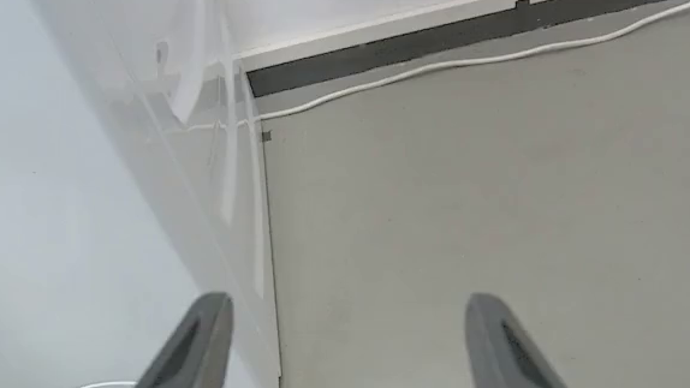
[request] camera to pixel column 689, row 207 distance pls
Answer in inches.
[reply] 24.3 in.
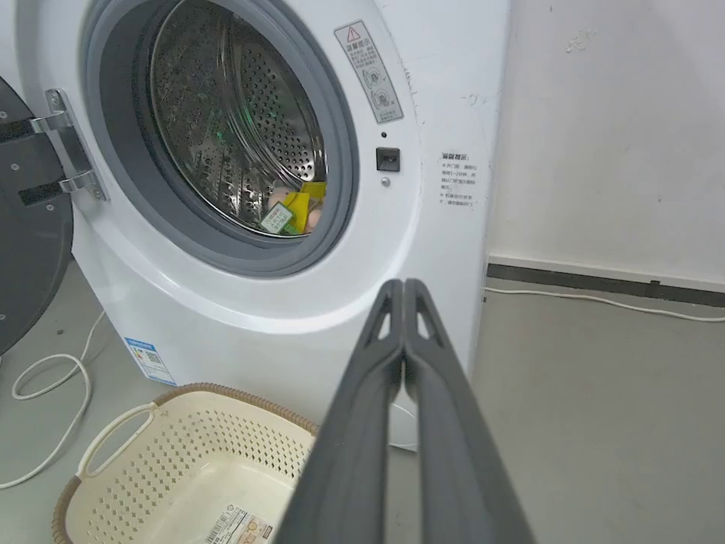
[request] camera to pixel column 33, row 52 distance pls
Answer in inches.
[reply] 16.6 in.
